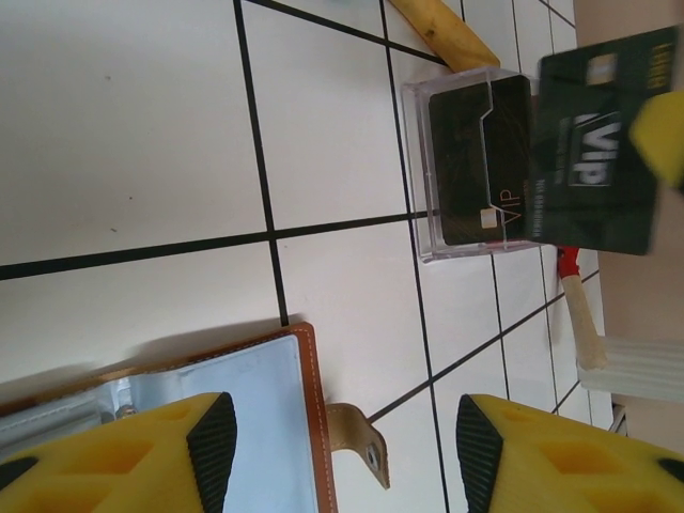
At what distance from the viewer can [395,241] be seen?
238 mm

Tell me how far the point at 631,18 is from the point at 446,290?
0.505 meters

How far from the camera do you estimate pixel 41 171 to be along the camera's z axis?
12.1 centimetres

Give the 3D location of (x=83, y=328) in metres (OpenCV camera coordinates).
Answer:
(-0.078, 0.021, 0.127)

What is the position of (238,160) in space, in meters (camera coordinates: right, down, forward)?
(-0.040, -0.039, 0.168)

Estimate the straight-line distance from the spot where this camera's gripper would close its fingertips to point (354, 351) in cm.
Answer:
11.6

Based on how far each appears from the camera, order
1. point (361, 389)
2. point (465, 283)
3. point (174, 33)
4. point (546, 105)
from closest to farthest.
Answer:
1. point (174, 33)
2. point (546, 105)
3. point (361, 389)
4. point (465, 283)

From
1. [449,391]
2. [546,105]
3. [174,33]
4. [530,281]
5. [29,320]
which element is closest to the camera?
[29,320]

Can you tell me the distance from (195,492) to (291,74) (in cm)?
17.0

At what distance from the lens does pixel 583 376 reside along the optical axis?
0.444 m

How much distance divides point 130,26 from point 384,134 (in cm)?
13.3

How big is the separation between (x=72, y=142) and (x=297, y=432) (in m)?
0.138

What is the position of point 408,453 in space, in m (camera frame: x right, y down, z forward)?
(0.039, 0.109, 0.237)

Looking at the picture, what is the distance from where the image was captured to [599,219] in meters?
0.178

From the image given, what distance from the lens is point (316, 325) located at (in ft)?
0.633

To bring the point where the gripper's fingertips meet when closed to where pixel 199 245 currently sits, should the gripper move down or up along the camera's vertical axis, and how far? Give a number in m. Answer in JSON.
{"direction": "up", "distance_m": 0.039}

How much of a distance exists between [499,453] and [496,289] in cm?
27.0

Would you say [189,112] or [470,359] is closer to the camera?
[189,112]

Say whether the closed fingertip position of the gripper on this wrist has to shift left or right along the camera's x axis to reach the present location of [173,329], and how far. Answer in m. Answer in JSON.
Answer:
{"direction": "left", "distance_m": 0.059}

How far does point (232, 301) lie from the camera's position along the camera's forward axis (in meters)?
0.163

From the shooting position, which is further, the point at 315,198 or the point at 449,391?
the point at 449,391

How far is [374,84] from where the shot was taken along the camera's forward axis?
23.0 centimetres

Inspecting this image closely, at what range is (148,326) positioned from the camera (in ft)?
0.461

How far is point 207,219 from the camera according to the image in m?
0.158

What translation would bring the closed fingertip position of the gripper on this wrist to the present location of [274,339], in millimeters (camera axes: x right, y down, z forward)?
(-28, -2, 77)

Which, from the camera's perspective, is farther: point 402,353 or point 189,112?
point 402,353
